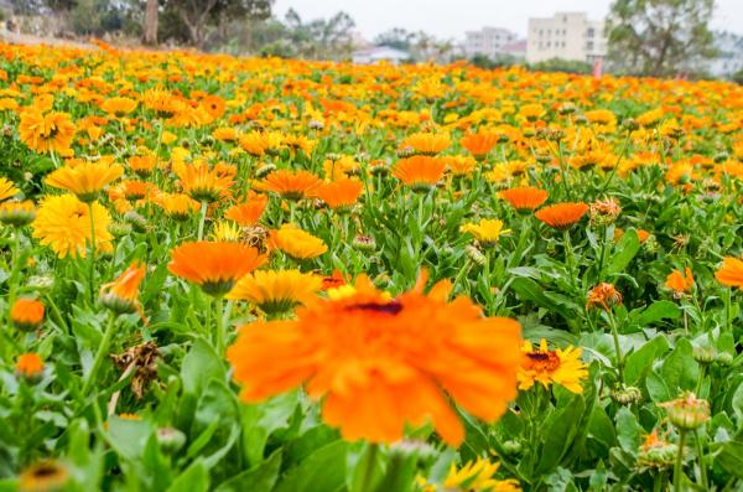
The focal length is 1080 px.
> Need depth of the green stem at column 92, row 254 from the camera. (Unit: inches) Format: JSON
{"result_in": 28.0}
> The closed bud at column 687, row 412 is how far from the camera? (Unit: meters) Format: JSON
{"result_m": 0.560}
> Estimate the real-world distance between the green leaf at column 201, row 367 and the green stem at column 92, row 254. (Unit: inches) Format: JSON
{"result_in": 7.2}
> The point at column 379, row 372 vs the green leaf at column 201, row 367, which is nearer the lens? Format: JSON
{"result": "point at column 379, row 372"}
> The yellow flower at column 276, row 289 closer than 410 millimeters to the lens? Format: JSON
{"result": false}
